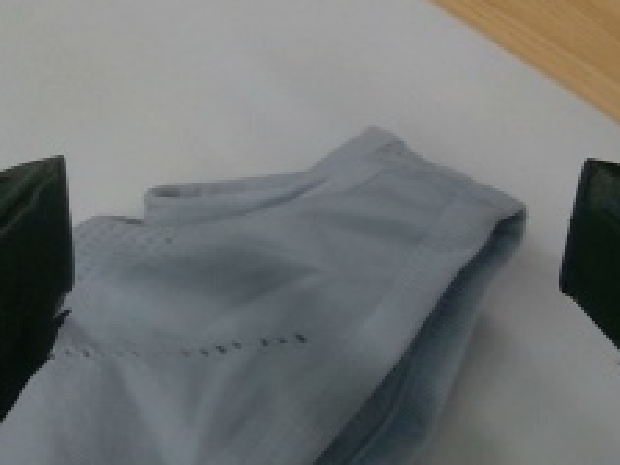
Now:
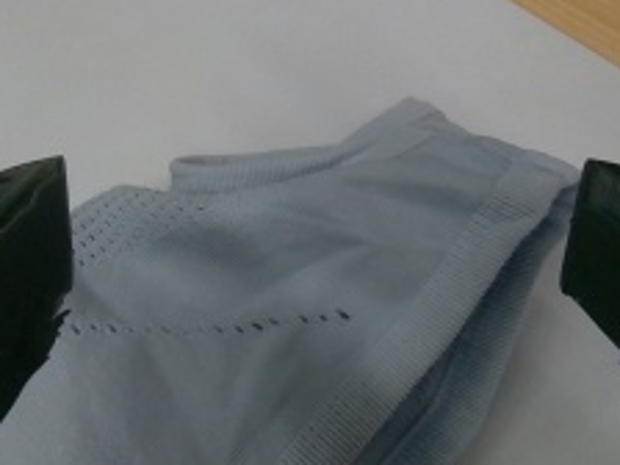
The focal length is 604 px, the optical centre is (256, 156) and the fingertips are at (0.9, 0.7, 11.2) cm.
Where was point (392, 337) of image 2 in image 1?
[343, 359]
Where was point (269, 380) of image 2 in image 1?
[230, 400]
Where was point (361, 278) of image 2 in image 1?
[317, 303]
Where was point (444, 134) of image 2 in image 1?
[397, 167]
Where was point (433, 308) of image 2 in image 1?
[381, 332]
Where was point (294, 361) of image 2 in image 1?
[254, 382]
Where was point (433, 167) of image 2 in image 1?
[384, 199]
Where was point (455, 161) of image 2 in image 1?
[404, 194]
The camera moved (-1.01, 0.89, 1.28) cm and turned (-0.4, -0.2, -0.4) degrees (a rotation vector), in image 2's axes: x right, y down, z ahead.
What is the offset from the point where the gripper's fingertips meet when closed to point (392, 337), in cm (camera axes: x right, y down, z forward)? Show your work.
Match in image 1: (343, 359)
Lens distortion: small
With the camera's turn undone = (343, 359) rotated by (0.4, 0.2, 0.4) degrees = (344, 355)
Disparity in x = 344 - 392 = -48 px
Pixels from centre = 344 - 256 = 88 px
Depth = (focal length × move right - pixels from centre × move ahead) / disparity = (604 × (-1.01) - 88 × 1.28) / (-48) = (-610.04 - 112.64) / (-48) = -722.68 / (-48) = 15.1 cm
Right of the camera = (x - centre x) × depth / focal length = (392 - 256) × 15.1 / 604 = 3.4 cm
Down from the camera = (y - centre y) × depth / focal length = (337 - 156) × 15.1 / 604 = 4.5 cm
Offset = (right, down, depth) - fingertips = (3.4, 4.5, 15.1) - (0.9, 0.7, 11.2) = (2.5, 3.8, 3.9) cm
Between the fingers? no
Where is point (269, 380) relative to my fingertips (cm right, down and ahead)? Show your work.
Match in image 1: (230, 400)
Lens distortion: small
With the camera's turn undone = (230, 400) rotated by (0.4, 0.2, 0.4) degrees = (230, 395)
Disparity in x = 230 - 269 = -39 px
Pixels from centre = 230 - 256 = -26 px
Depth = (focal length × move right - pixels from centre × move ahead) / disparity = (604 × (-1.01) - (-26) × 1.28) / (-39) = (-610.04 - (-33.28)) / (-39) = -576.76 / (-39) = 14.8 cm
Right of the camera = (x - centre x) × depth / focal length = (269 - 256) × 14.8 / 604 = 0.3 cm
Down from the camera = (y - centre y) × depth / focal length = (380 - 156) × 14.8 / 604 = 5.5 cm
Offset = (right, down, depth) - fingertips = (0.3, 5.5, 14.8) - (0.9, 0.7, 11.2) = (-0.6, 4.8, 3.6) cm
Between the fingers? no
